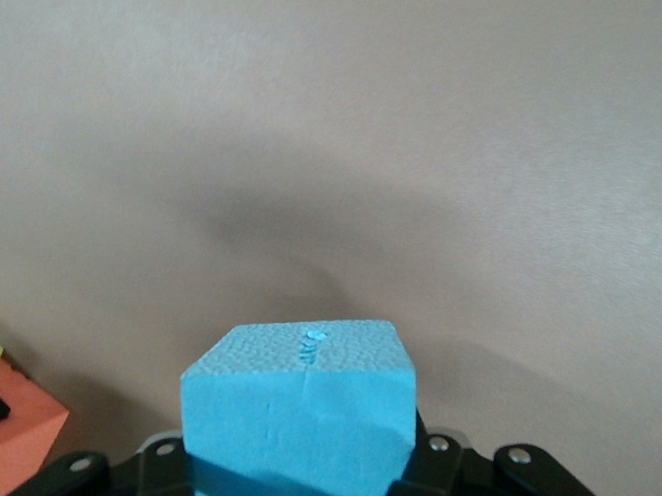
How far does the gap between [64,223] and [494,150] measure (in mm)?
255

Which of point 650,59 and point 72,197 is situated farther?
point 72,197

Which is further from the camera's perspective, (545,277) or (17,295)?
(17,295)

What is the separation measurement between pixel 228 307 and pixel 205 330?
0.021 meters

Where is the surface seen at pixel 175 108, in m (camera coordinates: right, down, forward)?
(-0.088, -0.079, 0.245)

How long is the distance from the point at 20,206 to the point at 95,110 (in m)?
0.082

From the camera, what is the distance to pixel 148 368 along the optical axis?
26.4cm

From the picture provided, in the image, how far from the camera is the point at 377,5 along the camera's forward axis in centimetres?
21.2

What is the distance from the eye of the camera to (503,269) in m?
0.208

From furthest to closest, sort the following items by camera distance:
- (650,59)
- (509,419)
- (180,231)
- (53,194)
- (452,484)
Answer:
(53,194), (180,231), (509,419), (650,59), (452,484)

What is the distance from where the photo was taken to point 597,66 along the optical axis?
0.623ft

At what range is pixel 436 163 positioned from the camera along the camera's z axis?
0.212 m

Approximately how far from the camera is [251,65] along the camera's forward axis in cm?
23.1

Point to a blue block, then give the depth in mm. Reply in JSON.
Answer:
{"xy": [300, 410], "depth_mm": 102}

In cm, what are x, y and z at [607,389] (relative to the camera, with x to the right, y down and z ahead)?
(13.1, 6.7, 20.1)

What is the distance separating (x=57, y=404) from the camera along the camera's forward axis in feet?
0.914

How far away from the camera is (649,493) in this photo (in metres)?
0.201

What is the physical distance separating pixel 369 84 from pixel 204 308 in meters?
0.154
